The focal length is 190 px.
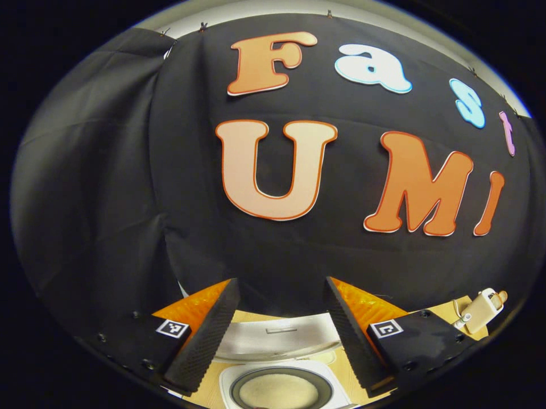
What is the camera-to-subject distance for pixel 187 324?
6.7 cm

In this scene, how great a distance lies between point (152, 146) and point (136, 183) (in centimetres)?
15.8

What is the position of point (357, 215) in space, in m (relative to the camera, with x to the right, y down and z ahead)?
(0.214, 0.031, 0.426)

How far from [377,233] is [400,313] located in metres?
0.41

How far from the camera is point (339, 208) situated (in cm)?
43.3

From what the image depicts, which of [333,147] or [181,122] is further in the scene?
[181,122]

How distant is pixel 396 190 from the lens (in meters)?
0.38

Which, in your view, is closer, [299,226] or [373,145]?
[373,145]

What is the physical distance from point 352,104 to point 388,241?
424 millimetres

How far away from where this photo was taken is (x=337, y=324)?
9.2cm

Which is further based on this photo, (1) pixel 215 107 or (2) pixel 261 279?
(2) pixel 261 279

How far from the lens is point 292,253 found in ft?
1.67

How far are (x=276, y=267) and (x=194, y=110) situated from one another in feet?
2.10

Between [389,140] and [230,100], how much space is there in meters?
0.45

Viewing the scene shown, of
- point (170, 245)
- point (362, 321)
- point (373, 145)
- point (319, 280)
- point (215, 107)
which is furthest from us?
point (170, 245)

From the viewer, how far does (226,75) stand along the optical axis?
41.1cm

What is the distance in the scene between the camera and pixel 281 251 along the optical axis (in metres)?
0.52

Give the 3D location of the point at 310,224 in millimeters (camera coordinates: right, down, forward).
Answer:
(97, 58, 466)

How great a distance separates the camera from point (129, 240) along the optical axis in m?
0.46

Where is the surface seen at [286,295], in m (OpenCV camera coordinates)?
(0.044, 0.366, 0.572)

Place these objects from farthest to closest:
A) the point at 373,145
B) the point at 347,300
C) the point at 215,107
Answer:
the point at 215,107
the point at 373,145
the point at 347,300

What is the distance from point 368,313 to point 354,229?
0.39 metres

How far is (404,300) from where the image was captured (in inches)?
18.49
